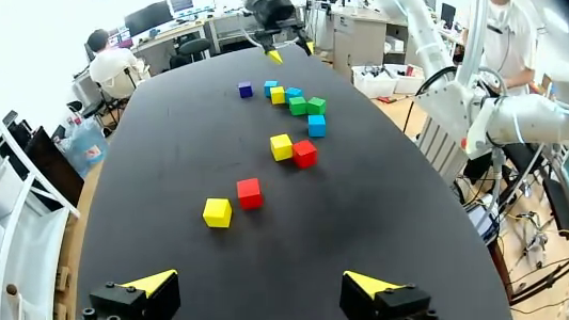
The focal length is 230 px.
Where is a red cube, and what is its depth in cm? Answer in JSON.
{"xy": [250, 195], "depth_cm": 31.0}
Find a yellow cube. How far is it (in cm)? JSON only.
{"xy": [219, 209], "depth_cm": 30.2}
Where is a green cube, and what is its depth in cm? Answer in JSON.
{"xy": [316, 105], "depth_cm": 42.6}
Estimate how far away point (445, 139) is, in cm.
50.7
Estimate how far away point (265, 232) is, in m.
0.306
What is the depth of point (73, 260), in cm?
114.5
